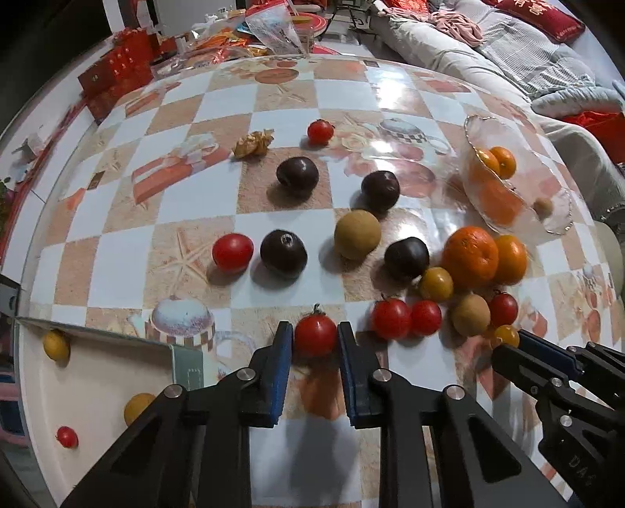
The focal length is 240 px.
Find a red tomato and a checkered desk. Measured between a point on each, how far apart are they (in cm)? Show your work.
Red tomato: pixel (315, 336), depth ≈ 11.1 cm
Checkered desk: pixel (117, 242), depth ≈ 14.4 cm
Difference in the image plane ≈ 16.5 cm
Depth difference = 14.4 - 11.1 = 3.3 cm
Distance = √(difference in the image plane² + depth difference²) = √(16.5² + 3.3²) = 16.8 cm
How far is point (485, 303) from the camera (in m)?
0.116
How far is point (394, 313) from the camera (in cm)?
11.4
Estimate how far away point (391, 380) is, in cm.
7.5
